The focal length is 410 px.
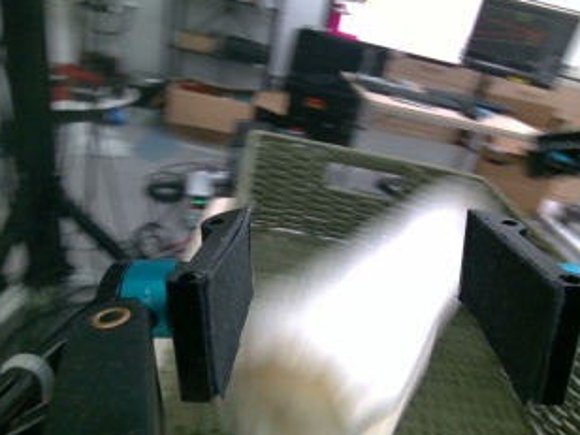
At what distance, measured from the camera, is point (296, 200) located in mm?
461

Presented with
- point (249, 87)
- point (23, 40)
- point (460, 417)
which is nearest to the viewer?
point (460, 417)

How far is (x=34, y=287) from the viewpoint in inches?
46.18

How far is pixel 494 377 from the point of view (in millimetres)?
334

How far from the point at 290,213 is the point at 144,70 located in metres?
2.943

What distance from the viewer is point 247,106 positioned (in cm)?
254.2

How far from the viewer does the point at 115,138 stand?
95.78 inches

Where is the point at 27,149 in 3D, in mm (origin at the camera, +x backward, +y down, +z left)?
(-1094, -174, 671)

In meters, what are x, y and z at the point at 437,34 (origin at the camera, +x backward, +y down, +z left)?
(-1.783, -0.817, -0.662)

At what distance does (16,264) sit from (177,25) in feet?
7.532

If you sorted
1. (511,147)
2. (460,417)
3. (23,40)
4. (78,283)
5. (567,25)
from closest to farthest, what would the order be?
1. (460,417)
2. (23,40)
3. (78,283)
4. (567,25)
5. (511,147)

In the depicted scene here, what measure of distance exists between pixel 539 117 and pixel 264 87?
192.2 centimetres

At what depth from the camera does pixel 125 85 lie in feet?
9.438

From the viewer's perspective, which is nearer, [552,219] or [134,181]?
[134,181]

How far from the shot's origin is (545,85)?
5.959 feet

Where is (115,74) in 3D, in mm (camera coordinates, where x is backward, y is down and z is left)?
(-2870, -975, 1180)

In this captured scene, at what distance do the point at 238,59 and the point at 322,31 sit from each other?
640 mm

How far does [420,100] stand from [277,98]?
1.309 metres

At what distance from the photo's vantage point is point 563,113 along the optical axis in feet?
8.546

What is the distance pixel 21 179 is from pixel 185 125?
1.598 m

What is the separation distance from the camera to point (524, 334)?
7.8 centimetres

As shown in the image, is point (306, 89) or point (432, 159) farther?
point (306, 89)

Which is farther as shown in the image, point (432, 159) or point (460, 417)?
point (432, 159)
